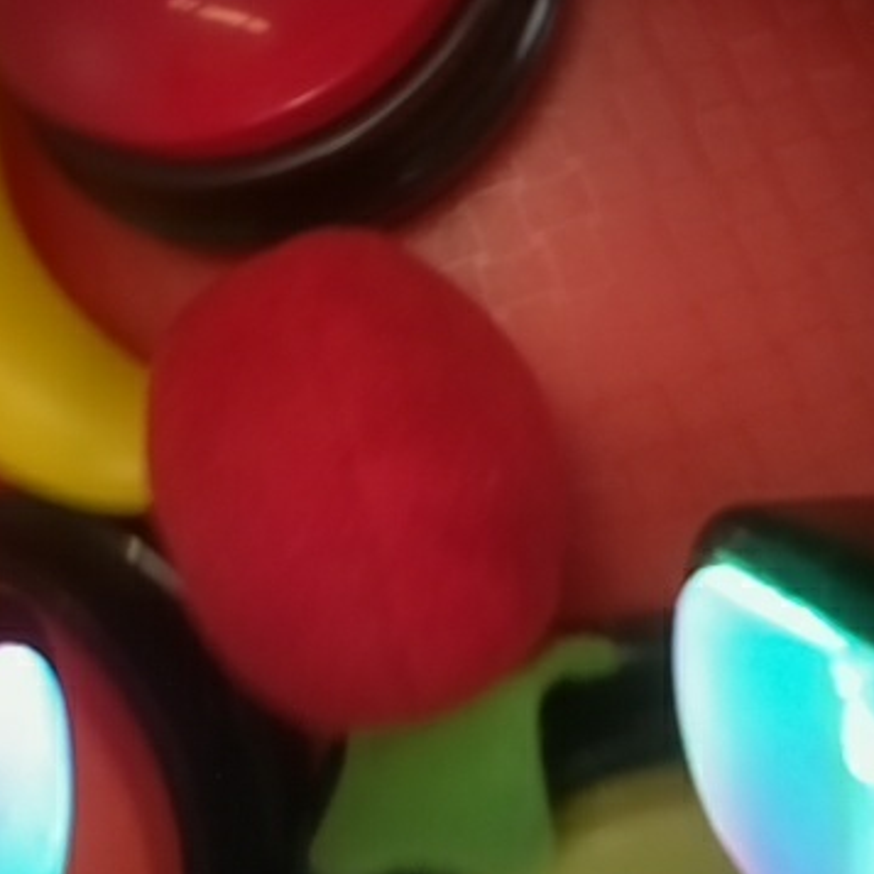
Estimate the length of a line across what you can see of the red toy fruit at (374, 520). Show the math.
Actual span ≈ 5.1 cm
Edge pixels: (259, 257), (456, 707)
Span in the image = √((456 - 259)² + (707 - 257)²) = 491 px
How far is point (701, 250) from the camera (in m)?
0.110
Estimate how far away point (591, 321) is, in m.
0.113
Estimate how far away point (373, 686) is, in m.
0.078
